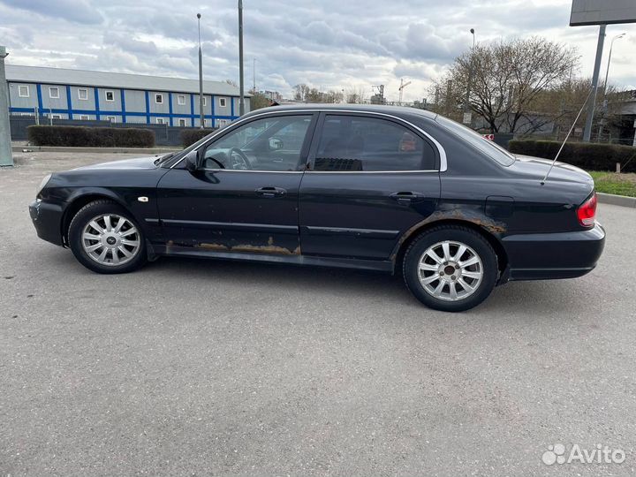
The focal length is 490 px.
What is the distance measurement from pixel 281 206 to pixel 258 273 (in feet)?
3.31

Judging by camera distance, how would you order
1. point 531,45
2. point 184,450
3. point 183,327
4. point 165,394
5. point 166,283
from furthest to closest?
point 531,45 > point 166,283 > point 183,327 > point 165,394 > point 184,450

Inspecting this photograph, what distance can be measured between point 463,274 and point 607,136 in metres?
46.0

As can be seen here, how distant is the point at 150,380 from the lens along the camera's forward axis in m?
2.98

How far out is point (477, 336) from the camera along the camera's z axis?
3.71 m

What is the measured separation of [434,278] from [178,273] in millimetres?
2535

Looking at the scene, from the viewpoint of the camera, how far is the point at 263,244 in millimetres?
4430

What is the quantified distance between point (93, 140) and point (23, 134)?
11.7m

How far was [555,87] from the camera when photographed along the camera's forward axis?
2978 centimetres

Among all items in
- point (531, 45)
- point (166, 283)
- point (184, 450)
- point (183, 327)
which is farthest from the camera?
point (531, 45)

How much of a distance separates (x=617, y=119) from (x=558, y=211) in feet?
141

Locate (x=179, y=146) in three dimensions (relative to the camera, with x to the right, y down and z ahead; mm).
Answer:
(-7839, -5234, 27688)

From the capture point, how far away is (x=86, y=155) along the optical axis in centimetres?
1977

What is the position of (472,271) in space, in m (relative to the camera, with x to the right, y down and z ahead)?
(1.27, 0.27, 4.03)

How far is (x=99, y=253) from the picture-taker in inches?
189

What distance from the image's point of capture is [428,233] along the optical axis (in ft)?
13.3

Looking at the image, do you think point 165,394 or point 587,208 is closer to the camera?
point 165,394

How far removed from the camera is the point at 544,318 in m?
4.09

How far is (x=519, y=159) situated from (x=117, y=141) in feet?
67.4

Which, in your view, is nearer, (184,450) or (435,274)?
(184,450)

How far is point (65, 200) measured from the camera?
4750 mm

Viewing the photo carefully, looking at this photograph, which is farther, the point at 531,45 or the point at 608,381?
the point at 531,45

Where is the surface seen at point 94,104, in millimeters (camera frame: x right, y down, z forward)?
(-26784, -16007, 58406)
